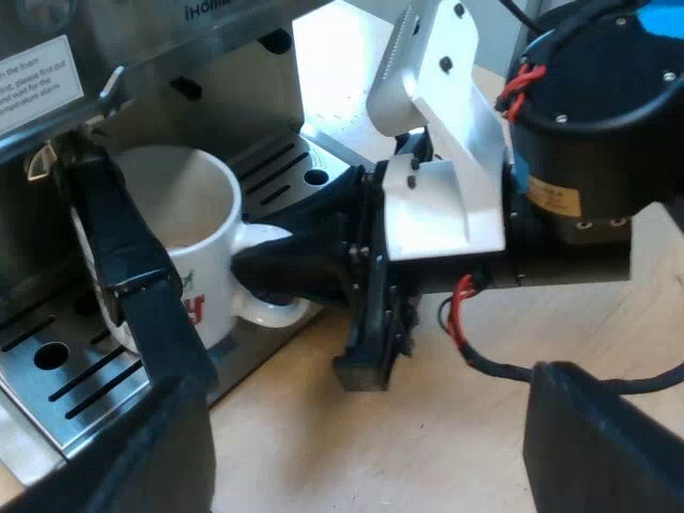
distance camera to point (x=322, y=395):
42.9 cm
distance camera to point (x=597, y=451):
9.0 cm
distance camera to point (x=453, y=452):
41.0 cm
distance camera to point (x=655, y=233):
55.6 cm
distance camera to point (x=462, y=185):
26.2 cm
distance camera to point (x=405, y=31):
27.0 cm
